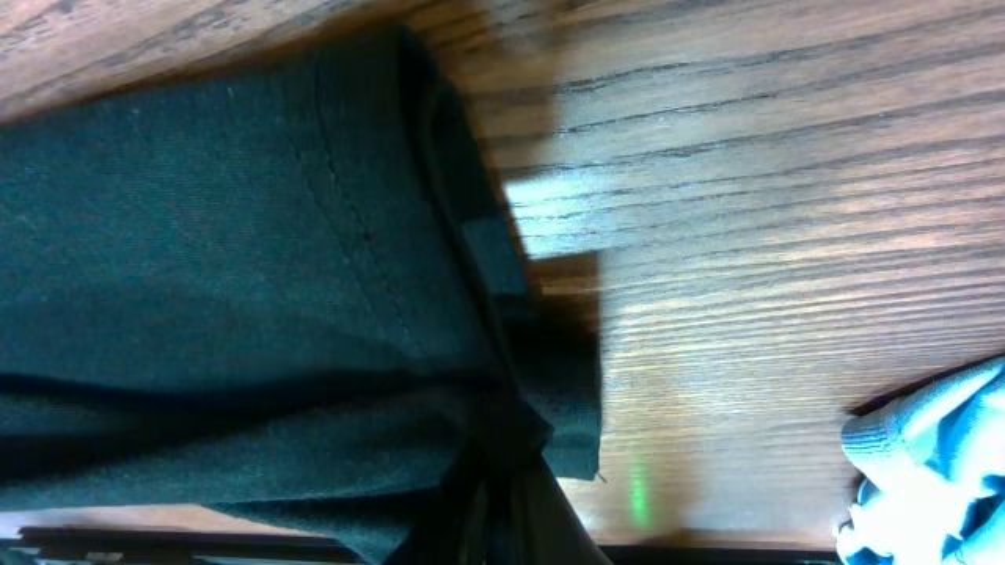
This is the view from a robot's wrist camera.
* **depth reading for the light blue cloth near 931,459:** 16 centimeters
